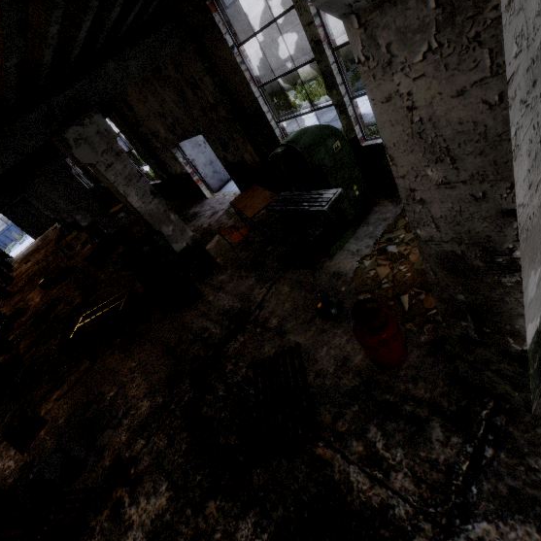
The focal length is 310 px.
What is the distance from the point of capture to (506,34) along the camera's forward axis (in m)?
1.07

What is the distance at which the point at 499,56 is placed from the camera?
1105mm

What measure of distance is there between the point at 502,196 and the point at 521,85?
45cm

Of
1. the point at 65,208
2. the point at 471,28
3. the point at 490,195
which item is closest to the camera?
the point at 471,28

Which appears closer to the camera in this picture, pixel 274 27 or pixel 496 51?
pixel 496 51

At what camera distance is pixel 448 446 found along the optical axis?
2.85 meters

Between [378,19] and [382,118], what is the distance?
403 millimetres

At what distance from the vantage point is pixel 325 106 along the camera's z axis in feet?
19.0

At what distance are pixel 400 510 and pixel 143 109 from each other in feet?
37.3

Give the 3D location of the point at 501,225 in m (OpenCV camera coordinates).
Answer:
(1.16, -0.22, 1.57)

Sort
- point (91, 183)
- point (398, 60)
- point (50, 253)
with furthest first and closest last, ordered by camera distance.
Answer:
point (91, 183)
point (50, 253)
point (398, 60)

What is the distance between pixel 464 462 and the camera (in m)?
2.71

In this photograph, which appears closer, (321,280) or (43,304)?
(321,280)

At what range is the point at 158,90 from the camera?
8560 millimetres

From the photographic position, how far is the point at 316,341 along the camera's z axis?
4.48 meters

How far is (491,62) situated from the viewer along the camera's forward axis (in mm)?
1130

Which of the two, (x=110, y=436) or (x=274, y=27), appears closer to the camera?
(x=110, y=436)

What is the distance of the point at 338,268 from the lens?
5327 millimetres

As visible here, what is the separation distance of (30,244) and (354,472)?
136ft

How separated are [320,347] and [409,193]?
9.87 feet

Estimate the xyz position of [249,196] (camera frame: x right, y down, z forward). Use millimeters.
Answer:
(-516, -1774, 7544)

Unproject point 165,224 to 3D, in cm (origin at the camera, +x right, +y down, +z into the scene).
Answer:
(-218, -94, 646)

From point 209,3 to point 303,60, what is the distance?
1287 cm
